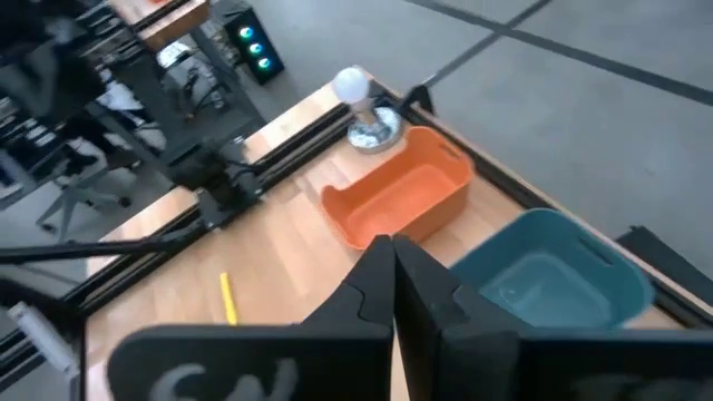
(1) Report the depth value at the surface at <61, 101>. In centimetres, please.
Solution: 35.5 cm
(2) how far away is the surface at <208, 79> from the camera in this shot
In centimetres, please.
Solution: 246.2 cm
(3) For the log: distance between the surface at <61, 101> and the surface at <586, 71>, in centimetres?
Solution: 212.9 cm
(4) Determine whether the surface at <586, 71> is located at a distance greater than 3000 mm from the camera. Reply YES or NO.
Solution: NO
